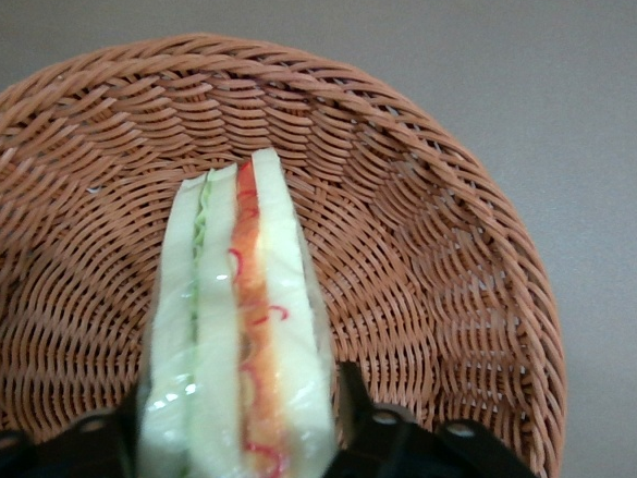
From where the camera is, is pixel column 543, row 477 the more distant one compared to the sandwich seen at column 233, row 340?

yes

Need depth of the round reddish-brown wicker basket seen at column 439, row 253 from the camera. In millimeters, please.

roughly 197 mm

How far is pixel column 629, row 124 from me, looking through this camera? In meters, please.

roughly 0.238 m

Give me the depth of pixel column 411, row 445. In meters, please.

roughly 0.104 m

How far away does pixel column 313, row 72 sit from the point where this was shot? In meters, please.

roughly 0.169 m

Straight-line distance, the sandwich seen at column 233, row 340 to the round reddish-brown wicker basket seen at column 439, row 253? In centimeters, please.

roughly 11.5 cm

